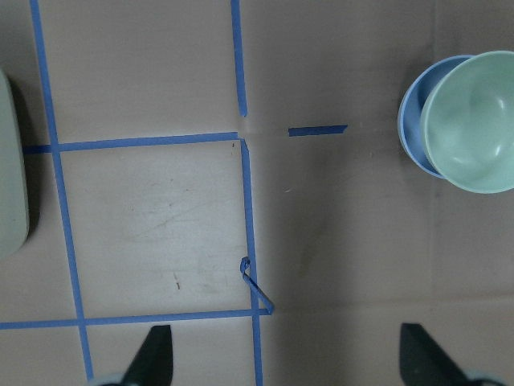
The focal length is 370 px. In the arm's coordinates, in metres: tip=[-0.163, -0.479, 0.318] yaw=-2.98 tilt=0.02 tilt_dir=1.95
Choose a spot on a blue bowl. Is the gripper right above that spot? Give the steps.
Blue bowl: at (414, 98)
Where the gripper would land: (269, 207)
Offset right in the image ≈ 0.161 m
Offset up in the image ≈ 0.128 m
Image right, in the arm's axes = (cos(yaw), sin(yaw)) = (cos(-2.98), sin(-2.98)) = (-0.987, -0.161)
Image up, in the arm's axes = (-sin(yaw), cos(yaw)) = (0.161, -0.987)
Move = offset right × image right + offset up × image up = 0.161 × (-0.987, -0.161) + 0.128 × (0.161, -0.987) = (-0.138, -0.152) m
New position = tip + move = (-0.163, -0.479) + (-0.138, -0.152) = (-0.301, -0.631) m
Distance to move = √((-0.138)² + (-0.152)²) = 0.205 m
Lined up (within 0.02 m)? 0.205 ≥ 0.02, so no
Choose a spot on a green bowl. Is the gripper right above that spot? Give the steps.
Green bowl: at (468, 110)
Where the gripper would land: (269, 207)
Offset right in the image ≈ 0.238 m
Offset up in the image ≈ 0.116 m
Image right, in the arm's axes = (cos(yaw), sin(yaw)) = (cos(-2.98), sin(-2.98)) = (-0.987, -0.161)
Image up, in the arm's axes = (-sin(yaw), cos(yaw)) = (0.161, -0.987)
Move = offset right × image right + offset up × image up = 0.238 × (-0.987, -0.161) + 0.116 × (0.161, -0.987) = (-0.216, -0.153) m
New position = tip + move = (-0.163, -0.479) + (-0.216, -0.153) = (-0.379, -0.632) m
Distance to move = √((-0.216)² + (-0.153)²) = 0.265 m
Lined up (within 0.02 m)? 0.265 ≥ 0.02, so no
